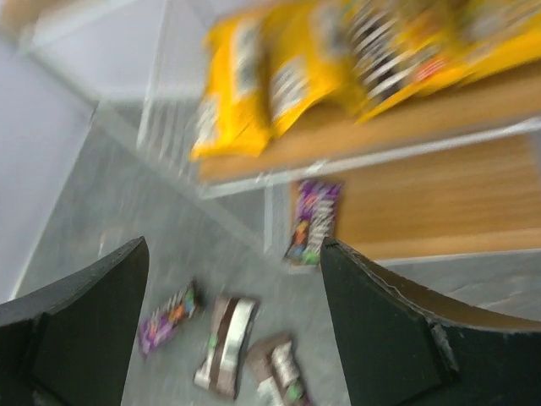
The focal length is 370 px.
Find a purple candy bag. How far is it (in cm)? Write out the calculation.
Position in the image: (158, 327)
Opposite edges: (139, 343), (199, 294)
Apparent size = sqrt((199 - 139)^2 + (343 - 294)^2) = 77 px
Actual size ≈ 11.3 cm
Distance from the camera = focal length * actual size / apparent size = 370 * 11.3 / 77 = 54.3 cm
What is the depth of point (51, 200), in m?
0.81
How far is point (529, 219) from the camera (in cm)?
38.6
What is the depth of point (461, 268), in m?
0.41
